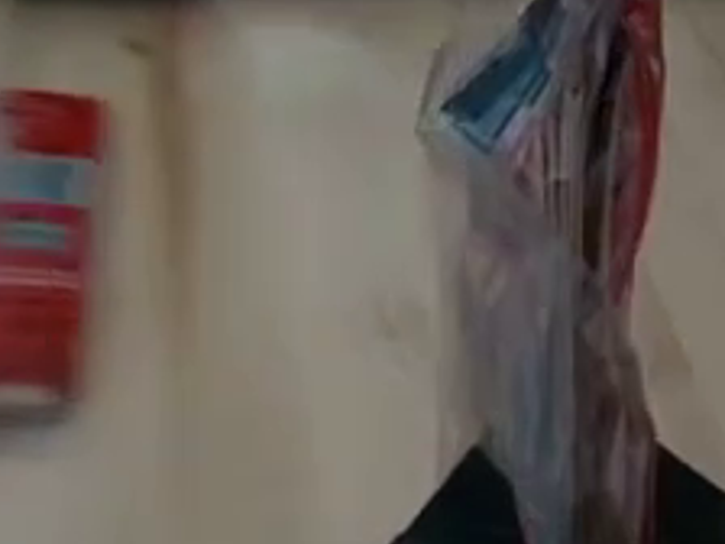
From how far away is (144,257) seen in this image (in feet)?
1.313

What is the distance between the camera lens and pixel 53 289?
1.216ft

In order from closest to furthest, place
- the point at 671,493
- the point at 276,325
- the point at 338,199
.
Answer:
the point at 671,493 → the point at 276,325 → the point at 338,199

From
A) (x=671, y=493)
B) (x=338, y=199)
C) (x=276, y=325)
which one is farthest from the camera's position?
(x=338, y=199)

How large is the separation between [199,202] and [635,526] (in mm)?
360

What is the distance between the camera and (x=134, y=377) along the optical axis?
360 mm

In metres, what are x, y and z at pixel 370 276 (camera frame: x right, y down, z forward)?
(0.004, 0.002, 0.399)

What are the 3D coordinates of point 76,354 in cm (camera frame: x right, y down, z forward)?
(-9.4, 2.8, 36.0)

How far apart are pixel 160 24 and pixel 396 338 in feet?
0.725

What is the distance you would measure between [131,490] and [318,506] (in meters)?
0.057

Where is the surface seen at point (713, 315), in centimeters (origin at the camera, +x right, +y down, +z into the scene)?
(13.6, 1.7, 39.5)

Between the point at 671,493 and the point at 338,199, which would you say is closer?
the point at 671,493

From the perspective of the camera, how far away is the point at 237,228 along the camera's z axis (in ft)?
1.359

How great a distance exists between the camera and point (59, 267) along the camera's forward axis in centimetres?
37.9

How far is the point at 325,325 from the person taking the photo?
14.98 inches

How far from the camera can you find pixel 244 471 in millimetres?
335

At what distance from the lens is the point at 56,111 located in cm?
43.8

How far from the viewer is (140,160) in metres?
0.440

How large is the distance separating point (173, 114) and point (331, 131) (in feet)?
0.223

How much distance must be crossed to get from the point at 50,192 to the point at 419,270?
0.140m

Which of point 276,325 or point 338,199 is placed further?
point 338,199

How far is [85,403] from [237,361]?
0.051m
